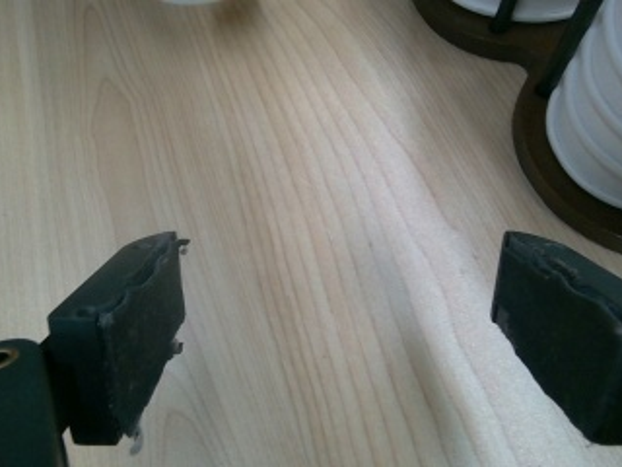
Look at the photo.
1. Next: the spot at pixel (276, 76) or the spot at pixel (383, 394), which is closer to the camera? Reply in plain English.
Of the spot at pixel (276, 76) and the spot at pixel (383, 394), the lower depth value goes to the spot at pixel (383, 394).
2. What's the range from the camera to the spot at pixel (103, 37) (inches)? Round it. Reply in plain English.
The range from the camera to the spot at pixel (103, 37) is 9 inches.
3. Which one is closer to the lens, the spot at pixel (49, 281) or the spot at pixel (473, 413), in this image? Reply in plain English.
Of the spot at pixel (473, 413) and the spot at pixel (49, 281), the one nearer the lens is the spot at pixel (473, 413).
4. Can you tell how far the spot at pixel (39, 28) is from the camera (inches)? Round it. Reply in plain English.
The z-distance from the camera to the spot at pixel (39, 28) is 10 inches.
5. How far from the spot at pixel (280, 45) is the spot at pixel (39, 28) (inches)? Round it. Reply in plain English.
The straight-line distance between the spot at pixel (39, 28) and the spot at pixel (280, 45) is 6 inches.
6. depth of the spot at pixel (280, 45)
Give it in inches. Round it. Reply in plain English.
The estimated depth of the spot at pixel (280, 45) from the camera is 8 inches.
